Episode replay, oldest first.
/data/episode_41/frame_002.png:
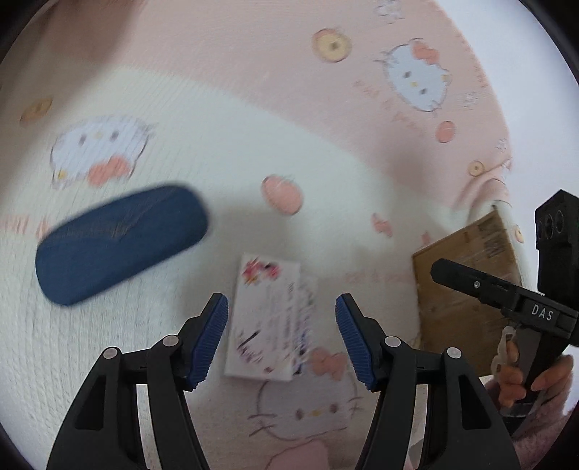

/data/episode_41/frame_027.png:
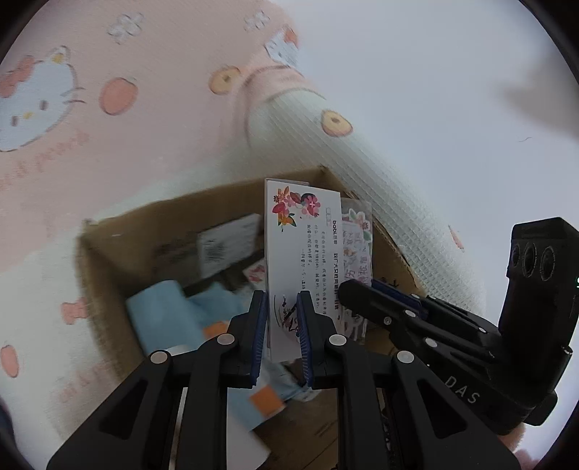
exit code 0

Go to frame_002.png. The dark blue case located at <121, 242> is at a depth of 0.12 meters.
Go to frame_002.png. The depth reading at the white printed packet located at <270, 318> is 0.19 meters.
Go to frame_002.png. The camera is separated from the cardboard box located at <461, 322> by 0.24 meters.
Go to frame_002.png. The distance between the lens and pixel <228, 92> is 0.27 meters.
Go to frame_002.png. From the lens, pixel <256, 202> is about 0.23 meters away.
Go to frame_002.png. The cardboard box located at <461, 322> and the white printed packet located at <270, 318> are 0.28 meters apart.
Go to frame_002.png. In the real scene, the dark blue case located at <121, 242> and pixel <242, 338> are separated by 0.12 meters, point to point.
